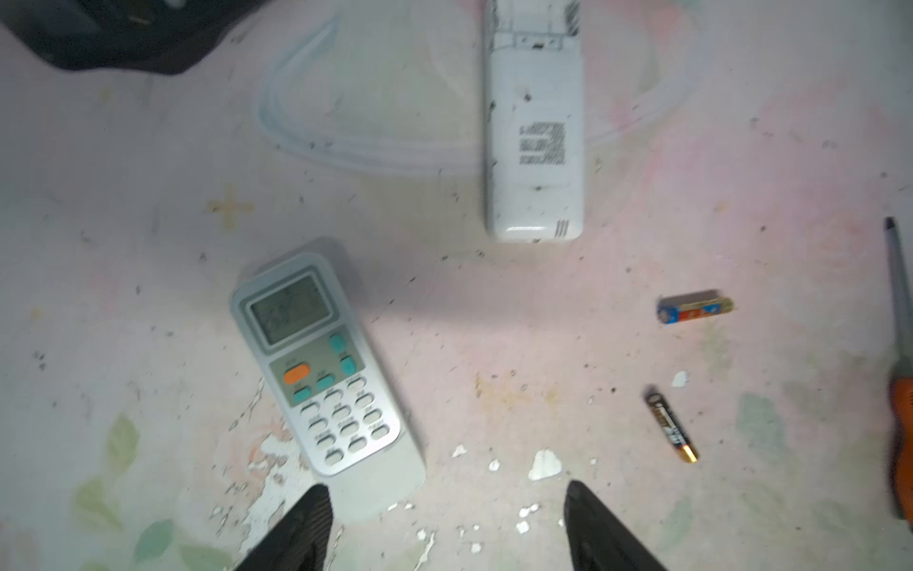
**To slide the white remote control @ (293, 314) away from the centre of the photo, which side of it should you push on, right or left?**
Right

**To widen the gap between the black-and-gold AAA battery @ (657, 403) and the white remote control, which way in the picture should the black-and-gold AAA battery @ (657, 403) be slid, right or left?**
Right

**To get the black-and-gold AAA battery @ (657, 403) out of the picture by the shortest sideways route, do I slide it left or right?**
Right

